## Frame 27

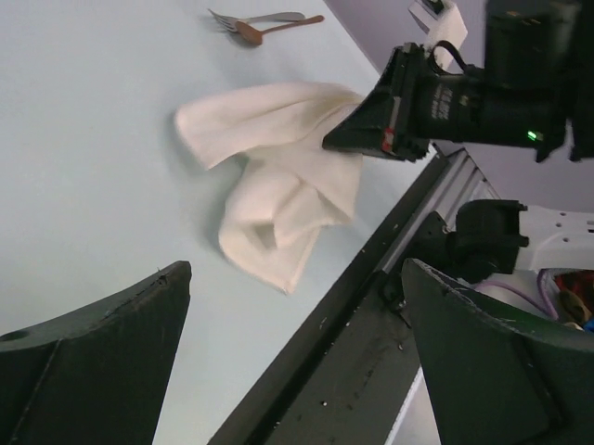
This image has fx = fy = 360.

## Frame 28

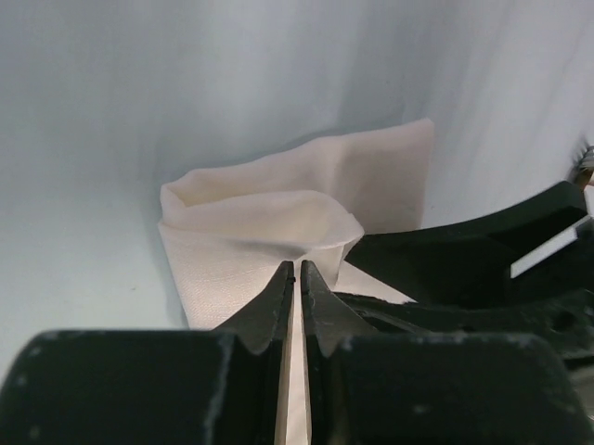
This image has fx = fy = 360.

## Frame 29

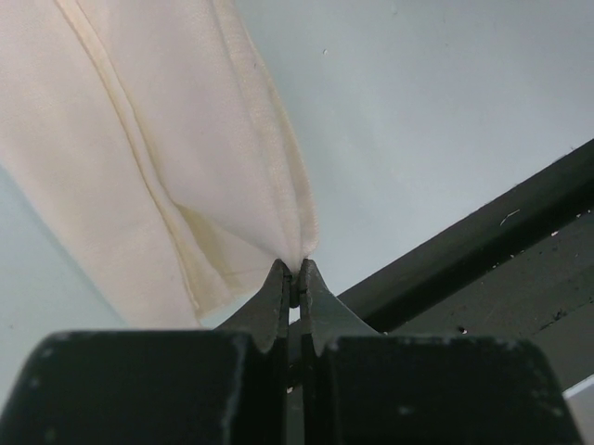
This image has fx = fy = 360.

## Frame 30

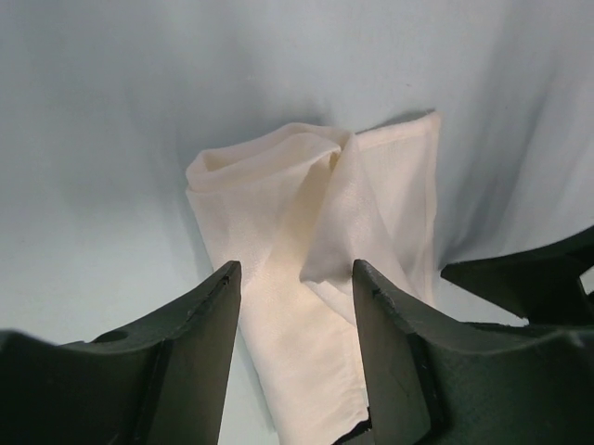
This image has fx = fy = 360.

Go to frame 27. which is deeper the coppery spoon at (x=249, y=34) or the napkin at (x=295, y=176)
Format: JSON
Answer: {"value": "coppery spoon"}
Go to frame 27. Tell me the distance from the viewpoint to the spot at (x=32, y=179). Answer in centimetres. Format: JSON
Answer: {"value_cm": 30.2}
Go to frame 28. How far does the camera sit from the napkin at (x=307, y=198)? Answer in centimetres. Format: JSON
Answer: {"value_cm": 17.3}
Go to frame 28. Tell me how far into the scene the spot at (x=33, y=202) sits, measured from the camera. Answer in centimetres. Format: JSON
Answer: {"value_cm": 13.2}
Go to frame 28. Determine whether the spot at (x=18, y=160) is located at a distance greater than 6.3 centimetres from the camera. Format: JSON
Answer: {"value": true}
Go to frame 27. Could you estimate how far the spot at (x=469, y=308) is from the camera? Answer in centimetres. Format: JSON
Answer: {"value_cm": 9.4}
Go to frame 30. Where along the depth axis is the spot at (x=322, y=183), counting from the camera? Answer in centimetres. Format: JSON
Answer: {"value_cm": 17.4}
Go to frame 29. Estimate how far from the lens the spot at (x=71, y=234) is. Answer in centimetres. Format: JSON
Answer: {"value_cm": 22.2}
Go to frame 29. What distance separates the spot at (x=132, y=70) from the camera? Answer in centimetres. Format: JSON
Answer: {"value_cm": 20.2}
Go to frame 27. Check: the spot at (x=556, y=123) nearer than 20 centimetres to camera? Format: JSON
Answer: {"value": false}
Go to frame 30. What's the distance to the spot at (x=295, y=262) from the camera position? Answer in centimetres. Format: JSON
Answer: {"value_cm": 19.5}
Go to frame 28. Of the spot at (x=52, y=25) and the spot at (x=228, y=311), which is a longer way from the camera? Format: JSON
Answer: {"value": "spot at (x=228, y=311)"}
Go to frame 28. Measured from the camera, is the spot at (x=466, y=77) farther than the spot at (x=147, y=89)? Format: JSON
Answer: {"value": true}
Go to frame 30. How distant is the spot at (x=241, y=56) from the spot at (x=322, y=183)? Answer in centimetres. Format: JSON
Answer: {"value_cm": 6.6}
